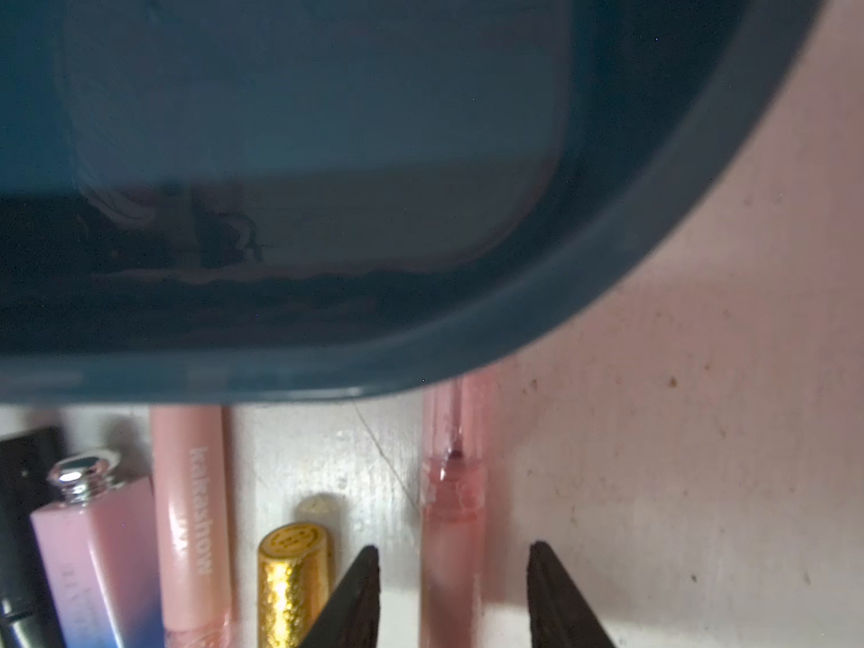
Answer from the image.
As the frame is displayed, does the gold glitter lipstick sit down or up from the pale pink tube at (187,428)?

Down

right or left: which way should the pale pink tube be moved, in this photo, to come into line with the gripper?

Right

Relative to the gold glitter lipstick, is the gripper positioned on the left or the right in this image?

Right

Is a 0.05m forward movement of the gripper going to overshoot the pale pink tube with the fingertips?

Yes

